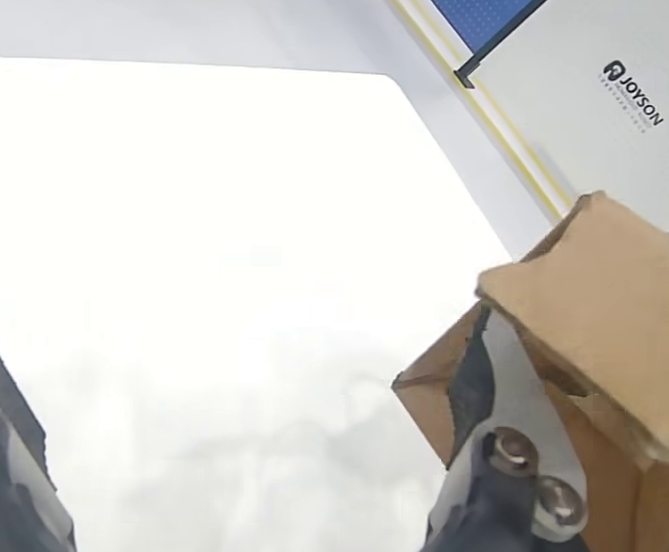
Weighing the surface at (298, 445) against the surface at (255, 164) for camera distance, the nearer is the surface at (298, 445).
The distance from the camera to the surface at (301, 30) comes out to 2.1 m.
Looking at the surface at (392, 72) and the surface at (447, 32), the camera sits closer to the surface at (392, 72).
